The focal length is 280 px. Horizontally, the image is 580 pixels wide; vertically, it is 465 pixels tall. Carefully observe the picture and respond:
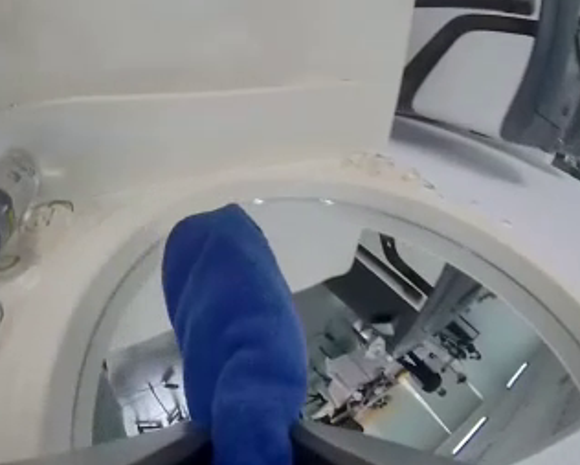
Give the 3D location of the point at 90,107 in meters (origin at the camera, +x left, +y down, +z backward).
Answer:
(0.245, -0.171, -0.294)

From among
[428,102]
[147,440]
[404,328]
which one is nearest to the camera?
[147,440]

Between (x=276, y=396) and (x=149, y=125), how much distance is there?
0.381 metres

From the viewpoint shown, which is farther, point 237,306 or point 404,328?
point 404,328

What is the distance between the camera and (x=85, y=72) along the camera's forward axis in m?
0.284

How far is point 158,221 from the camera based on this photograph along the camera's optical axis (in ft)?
0.894

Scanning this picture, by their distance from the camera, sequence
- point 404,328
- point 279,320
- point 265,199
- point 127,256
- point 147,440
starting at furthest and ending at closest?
point 404,328 > point 265,199 > point 127,256 > point 279,320 > point 147,440

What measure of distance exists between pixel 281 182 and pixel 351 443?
0.358 metres

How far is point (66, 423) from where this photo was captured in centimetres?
10.3

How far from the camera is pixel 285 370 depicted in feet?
0.298

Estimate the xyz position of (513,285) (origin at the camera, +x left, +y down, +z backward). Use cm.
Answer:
(-27.4, 5.3, -29.1)

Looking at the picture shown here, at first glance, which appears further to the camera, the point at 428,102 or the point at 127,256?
the point at 428,102

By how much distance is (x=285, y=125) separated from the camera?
463mm

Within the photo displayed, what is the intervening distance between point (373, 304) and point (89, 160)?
41.21 inches

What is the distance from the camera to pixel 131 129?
335mm

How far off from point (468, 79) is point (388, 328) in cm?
87.8

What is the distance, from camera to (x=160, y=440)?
6.8cm

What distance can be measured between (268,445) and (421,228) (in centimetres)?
36.0

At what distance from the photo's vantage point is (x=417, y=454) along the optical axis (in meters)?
0.062

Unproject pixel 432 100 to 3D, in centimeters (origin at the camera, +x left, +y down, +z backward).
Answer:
(-41.8, -39.6, -76.8)

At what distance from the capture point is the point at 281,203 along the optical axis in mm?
403

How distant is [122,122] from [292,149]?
278 millimetres

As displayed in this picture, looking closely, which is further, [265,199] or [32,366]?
[265,199]
